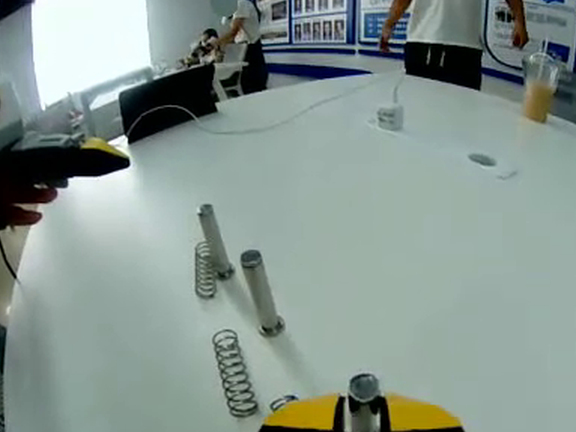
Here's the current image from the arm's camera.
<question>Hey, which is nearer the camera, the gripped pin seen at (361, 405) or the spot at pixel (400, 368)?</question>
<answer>gripped pin seen at (361, 405)</answer>
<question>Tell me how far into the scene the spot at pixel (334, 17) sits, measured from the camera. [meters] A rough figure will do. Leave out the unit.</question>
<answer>2.84</answer>
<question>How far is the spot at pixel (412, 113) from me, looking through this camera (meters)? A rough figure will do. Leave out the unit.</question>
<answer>0.57</answer>
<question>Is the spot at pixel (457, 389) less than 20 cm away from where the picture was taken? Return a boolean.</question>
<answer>True</answer>
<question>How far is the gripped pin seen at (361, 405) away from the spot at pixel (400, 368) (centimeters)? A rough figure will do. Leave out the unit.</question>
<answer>7</answer>
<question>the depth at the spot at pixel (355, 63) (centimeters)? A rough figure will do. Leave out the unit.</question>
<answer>287</answer>
